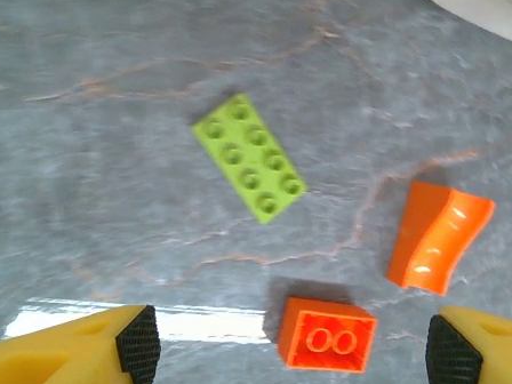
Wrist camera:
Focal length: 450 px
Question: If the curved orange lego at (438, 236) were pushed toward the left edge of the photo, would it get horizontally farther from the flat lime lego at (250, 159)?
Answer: no

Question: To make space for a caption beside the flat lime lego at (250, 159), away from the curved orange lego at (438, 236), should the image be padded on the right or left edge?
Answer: left

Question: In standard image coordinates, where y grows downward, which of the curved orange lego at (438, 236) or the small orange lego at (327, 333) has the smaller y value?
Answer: the curved orange lego

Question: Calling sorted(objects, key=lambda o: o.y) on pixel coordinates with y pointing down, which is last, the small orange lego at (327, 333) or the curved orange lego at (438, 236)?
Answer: the small orange lego

